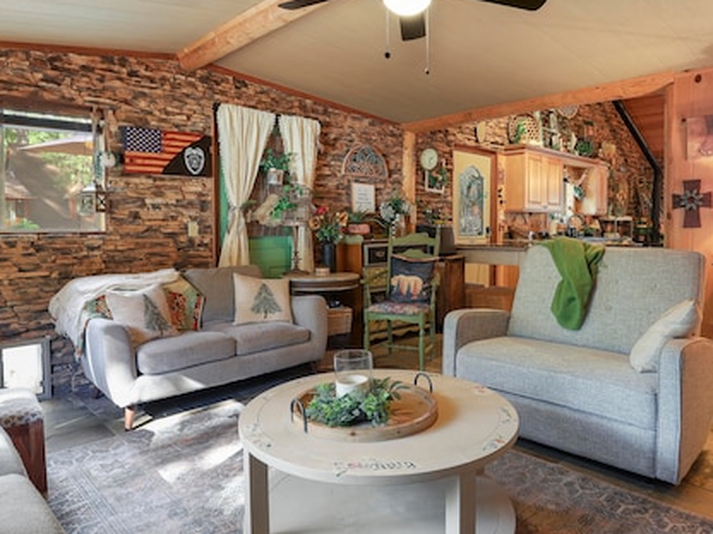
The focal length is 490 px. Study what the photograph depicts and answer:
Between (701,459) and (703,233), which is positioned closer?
(701,459)

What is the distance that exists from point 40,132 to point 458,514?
3.85 metres

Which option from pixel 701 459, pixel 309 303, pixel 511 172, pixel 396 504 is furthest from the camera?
pixel 511 172

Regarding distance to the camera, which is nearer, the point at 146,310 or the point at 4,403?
the point at 4,403

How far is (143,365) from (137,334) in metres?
0.23

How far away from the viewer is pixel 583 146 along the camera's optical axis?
7.77 m

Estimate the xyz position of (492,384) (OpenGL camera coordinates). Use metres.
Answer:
(0.76, -0.64, -2.71)

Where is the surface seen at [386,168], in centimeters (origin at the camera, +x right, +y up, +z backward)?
(36, 116, -566)

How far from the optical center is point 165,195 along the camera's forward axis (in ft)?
13.7

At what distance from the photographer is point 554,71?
12.6 feet

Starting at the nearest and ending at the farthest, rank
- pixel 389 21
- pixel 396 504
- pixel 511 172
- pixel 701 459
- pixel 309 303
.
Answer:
pixel 396 504 < pixel 701 459 < pixel 389 21 < pixel 309 303 < pixel 511 172

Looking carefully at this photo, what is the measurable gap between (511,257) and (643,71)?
2.25 metres

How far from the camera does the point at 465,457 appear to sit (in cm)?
147

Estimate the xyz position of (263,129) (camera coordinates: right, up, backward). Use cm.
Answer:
(-87, 131, -460)

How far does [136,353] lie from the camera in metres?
3.08

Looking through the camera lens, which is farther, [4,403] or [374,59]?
[374,59]

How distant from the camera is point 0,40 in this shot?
339 cm

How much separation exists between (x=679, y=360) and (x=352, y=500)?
1473 millimetres

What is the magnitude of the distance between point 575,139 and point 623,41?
15.9ft

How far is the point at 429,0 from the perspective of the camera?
2.21 meters

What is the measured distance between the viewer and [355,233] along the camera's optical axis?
513 centimetres

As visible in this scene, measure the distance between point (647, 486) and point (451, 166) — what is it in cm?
461

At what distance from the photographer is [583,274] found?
2.84 metres
